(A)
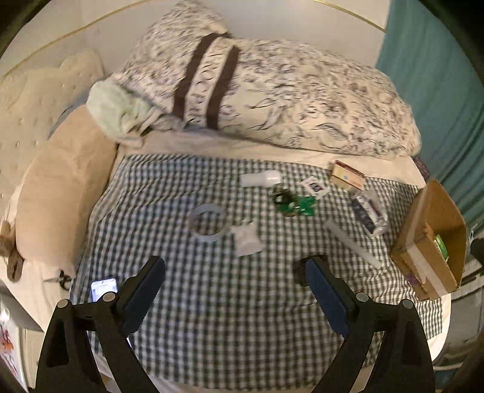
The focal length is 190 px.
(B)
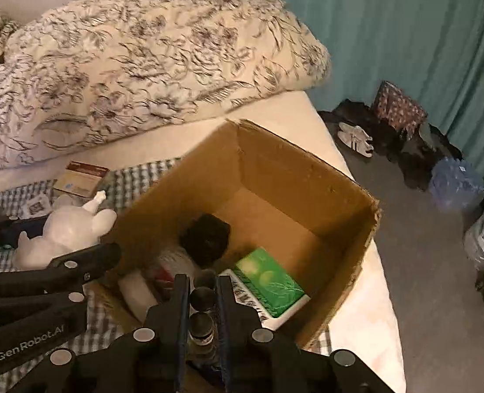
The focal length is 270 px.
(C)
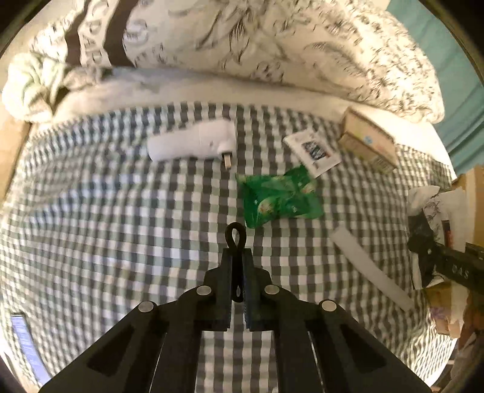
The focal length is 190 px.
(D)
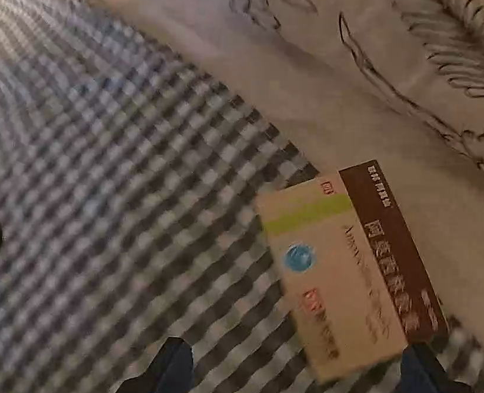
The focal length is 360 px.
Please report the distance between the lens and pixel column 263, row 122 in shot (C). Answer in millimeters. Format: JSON {"answer_mm": 231}
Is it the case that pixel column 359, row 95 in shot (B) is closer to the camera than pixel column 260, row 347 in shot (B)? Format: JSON {"answer": false}
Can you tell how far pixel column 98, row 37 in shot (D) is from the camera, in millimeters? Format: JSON {"answer_mm": 297}
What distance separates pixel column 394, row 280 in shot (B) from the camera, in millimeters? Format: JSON {"answer_mm": 924}
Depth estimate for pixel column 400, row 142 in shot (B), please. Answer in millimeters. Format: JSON {"answer_mm": 1284}
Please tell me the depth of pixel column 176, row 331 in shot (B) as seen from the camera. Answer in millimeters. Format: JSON {"answer_mm": 77}
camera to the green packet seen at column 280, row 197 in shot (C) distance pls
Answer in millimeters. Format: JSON {"answer_mm": 182}
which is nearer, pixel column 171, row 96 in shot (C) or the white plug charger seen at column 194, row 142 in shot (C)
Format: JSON {"answer": "white plug charger seen at column 194, row 142 in shot (C)"}
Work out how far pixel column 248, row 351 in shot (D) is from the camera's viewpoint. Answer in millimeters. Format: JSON {"answer_mm": 183}
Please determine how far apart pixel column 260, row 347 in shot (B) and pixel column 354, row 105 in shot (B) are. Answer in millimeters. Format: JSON {"answer_mm": 1526}
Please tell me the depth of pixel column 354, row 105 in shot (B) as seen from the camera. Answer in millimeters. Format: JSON {"answer_mm": 1346}
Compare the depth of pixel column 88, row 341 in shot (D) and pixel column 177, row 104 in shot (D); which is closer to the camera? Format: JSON {"answer": "pixel column 88, row 341 in shot (D)"}
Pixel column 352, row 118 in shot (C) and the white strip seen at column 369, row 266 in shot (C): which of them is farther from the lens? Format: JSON {"answer": "pixel column 352, row 118 in shot (C)"}
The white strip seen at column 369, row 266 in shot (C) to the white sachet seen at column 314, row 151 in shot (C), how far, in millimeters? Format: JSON {"answer_mm": 167}
